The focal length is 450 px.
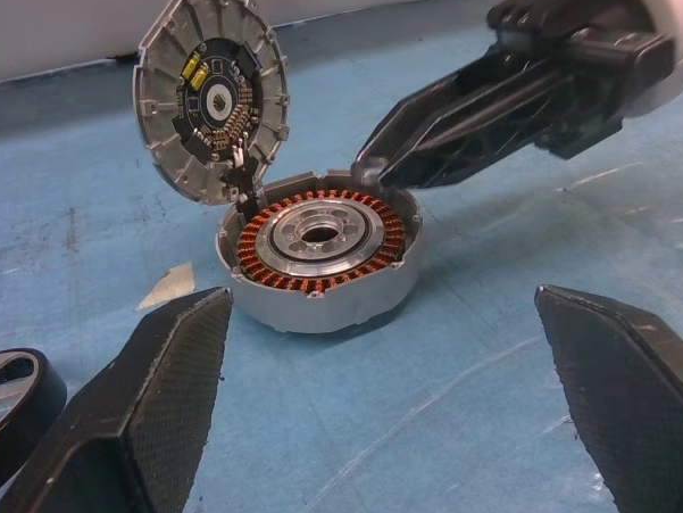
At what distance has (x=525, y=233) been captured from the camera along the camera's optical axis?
0.753 ft

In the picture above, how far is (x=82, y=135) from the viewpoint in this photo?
40.5 centimetres

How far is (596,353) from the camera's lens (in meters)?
0.080

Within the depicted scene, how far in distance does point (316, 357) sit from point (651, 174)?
22.4cm

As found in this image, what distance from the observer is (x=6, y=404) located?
0.149m

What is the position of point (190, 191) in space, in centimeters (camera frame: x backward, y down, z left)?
(-18.9, -2.7, 6.4)

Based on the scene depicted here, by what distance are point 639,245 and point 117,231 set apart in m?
0.287

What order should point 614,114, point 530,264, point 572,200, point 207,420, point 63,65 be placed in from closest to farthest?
point 207,420
point 614,114
point 530,264
point 572,200
point 63,65

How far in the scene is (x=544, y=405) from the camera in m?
0.154

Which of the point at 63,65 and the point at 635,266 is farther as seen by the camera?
the point at 63,65

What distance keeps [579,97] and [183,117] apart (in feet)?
0.480

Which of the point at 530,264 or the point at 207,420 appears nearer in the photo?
the point at 207,420

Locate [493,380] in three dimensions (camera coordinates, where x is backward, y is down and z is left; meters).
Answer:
(-0.165, 0.046, -0.056)

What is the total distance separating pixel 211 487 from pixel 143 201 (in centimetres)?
21.2

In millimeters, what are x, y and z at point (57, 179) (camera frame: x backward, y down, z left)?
(-342, -60, 221)

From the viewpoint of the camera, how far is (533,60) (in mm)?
163

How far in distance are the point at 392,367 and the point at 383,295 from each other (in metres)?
0.029

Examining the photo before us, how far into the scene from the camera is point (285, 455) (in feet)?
0.494

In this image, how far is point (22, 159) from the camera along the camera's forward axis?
0.377m

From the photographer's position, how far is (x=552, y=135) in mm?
169

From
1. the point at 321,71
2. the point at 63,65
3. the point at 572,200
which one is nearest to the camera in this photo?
the point at 572,200

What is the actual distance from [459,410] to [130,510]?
12.0cm

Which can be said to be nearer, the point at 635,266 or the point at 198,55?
the point at 198,55
